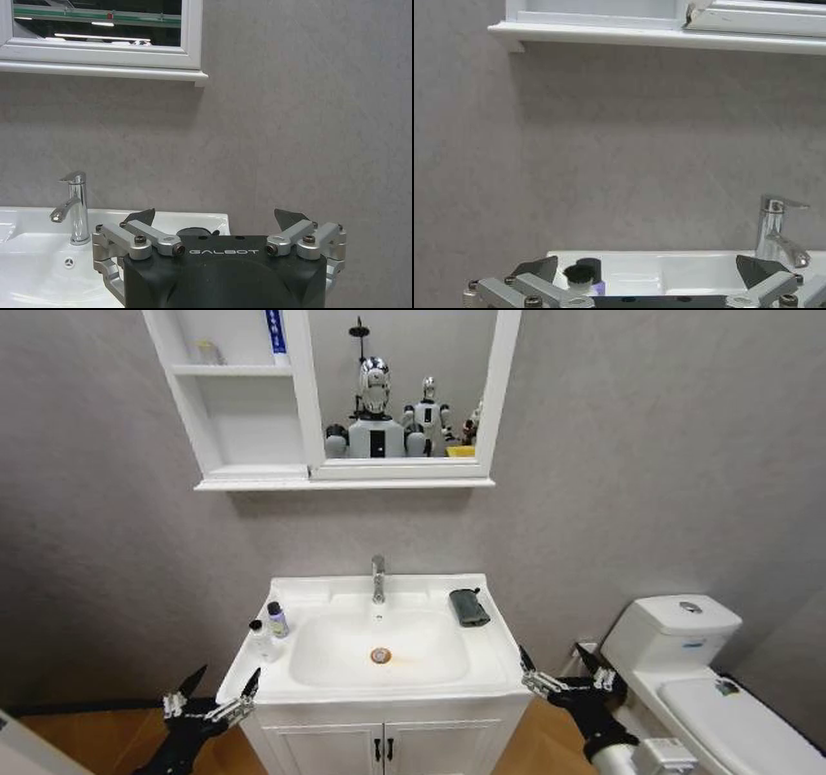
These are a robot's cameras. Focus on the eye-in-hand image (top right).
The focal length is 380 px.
Query: Tell me the distance from the camera to pixel (808,2).
Result: 66.3 cm.
Query: Tell me the distance from the camera to the dark bottle cap near (580,273).
Result: 39.6 cm.
Query: Tell me the distance from the camera to pixel (438,280).
Result: 71.2 cm.
Query: Tell me the distance from the camera to pixel (602,141).
Result: 71.7 cm.
